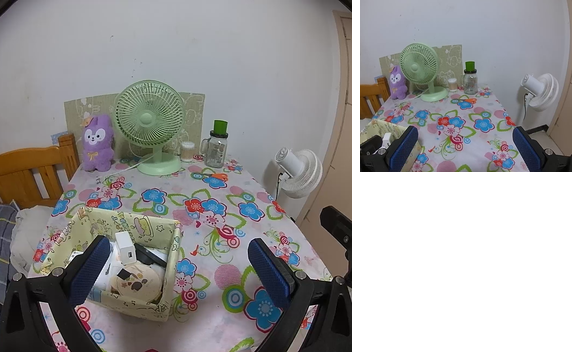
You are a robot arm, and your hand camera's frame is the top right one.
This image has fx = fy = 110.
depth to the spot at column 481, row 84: 80.8 centimeters.
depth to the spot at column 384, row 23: 54.4 centimeters.
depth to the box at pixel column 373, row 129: 29.4 centimeters.
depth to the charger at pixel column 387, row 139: 25.5 centimeters.
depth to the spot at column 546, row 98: 58.2 centimeters.
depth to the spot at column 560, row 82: 90.1 centimeters.
